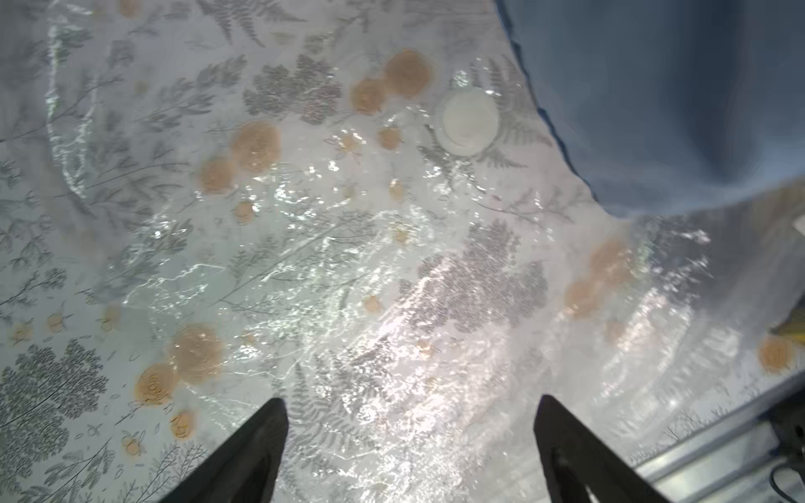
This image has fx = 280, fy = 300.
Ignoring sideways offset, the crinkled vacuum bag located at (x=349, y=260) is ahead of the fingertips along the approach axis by 152 mm.
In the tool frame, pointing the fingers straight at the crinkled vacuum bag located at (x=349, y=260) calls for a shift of 49 mm left and 31 mm down.
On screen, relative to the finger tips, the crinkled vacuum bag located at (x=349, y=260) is higher.
